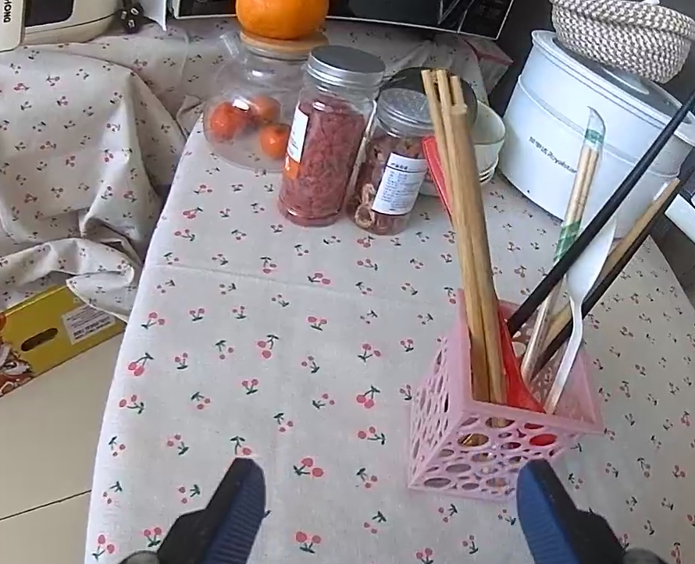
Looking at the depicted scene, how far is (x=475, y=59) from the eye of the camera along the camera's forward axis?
2.275ft

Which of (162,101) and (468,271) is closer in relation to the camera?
(468,271)

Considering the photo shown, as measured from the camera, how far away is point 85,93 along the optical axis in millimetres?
419

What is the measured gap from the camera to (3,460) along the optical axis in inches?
19.01

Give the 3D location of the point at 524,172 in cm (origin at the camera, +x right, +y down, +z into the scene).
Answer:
(19.5, -12.7, 50.6)

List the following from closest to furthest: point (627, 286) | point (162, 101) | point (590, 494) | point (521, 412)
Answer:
point (521, 412) → point (590, 494) → point (627, 286) → point (162, 101)

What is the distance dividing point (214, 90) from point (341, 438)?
0.346 meters

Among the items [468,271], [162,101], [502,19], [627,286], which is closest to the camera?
[468,271]

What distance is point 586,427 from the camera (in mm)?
197

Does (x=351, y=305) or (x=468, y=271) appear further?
(x=351, y=305)

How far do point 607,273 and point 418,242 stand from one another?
0.691 ft

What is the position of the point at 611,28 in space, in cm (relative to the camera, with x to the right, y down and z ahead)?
(26.6, -28.1, 40.1)

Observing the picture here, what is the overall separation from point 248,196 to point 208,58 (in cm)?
20.4

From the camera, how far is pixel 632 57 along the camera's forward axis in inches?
15.67

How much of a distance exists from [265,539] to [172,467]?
0.218ft

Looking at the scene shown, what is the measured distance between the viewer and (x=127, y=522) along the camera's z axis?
21.5cm

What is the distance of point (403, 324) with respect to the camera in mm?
357

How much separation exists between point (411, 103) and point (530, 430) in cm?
26.9

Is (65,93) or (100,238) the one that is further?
(100,238)

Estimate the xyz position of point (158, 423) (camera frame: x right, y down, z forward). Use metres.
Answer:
(-0.114, 0.080, 0.262)

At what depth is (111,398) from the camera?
271 mm

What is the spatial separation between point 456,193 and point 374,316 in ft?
0.530

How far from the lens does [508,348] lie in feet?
0.779
